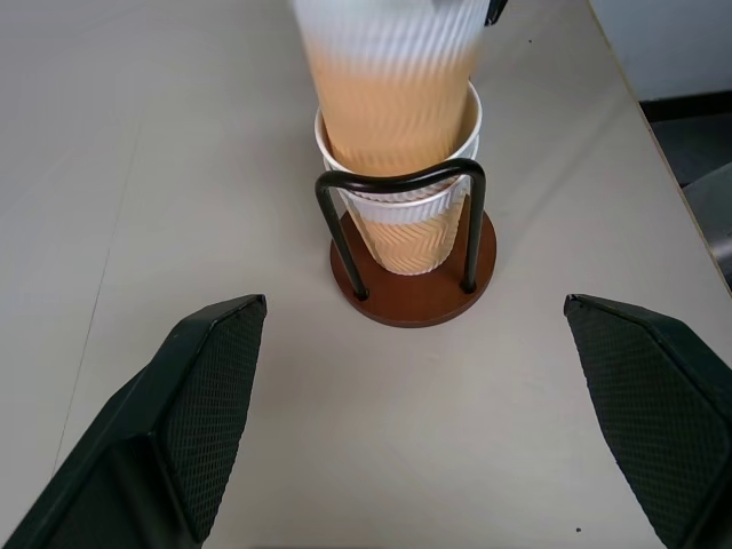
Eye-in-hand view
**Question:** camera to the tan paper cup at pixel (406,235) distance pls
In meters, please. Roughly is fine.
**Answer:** 0.22 meters.

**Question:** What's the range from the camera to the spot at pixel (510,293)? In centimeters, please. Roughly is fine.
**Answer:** 27 centimeters.

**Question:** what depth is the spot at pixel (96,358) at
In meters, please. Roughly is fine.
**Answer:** 0.29 meters.

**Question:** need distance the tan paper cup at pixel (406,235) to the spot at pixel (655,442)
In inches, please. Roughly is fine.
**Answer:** 6 inches.

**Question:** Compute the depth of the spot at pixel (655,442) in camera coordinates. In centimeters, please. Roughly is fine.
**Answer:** 7 centimeters.

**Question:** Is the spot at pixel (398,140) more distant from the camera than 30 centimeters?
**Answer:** No.

